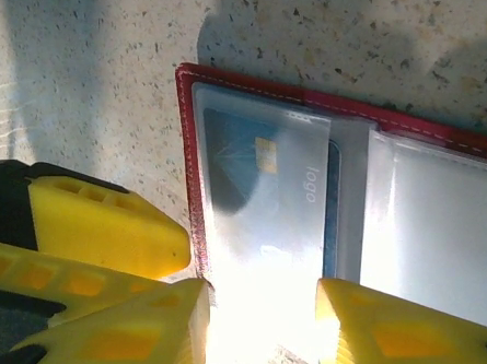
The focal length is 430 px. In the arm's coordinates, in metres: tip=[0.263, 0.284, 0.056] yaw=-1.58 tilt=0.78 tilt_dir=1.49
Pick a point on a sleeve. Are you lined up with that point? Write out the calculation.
Sleeve: pixel (259, 169)
Spot straight below the gripper: (355, 229)
Offset right in the image: about -0.033 m
Offset up in the image: about 0.007 m
Image right, in the arm's axes = (cos(yaw), sin(yaw)) = (cos(-1.58), sin(-1.58)) = (-0.009, -1.000)
Image up, in the arm's axes = (-sin(yaw), cos(yaw)) = (1.000, -0.009)
Move = offset right * image right + offset up * image up = -0.033 * (-0.009, -1.000) + 0.007 * (1.000, -0.009) = (0.007, 0.033) m
Target = tip + move = (0.263, 0.284) + (0.007, 0.033) = (0.270, 0.317) m
Length of the move = sqrt(0.007^2 + 0.033^2) = 0.034 m
Lined up (within 0.02 m)? 0.034 >= 0.02, so no
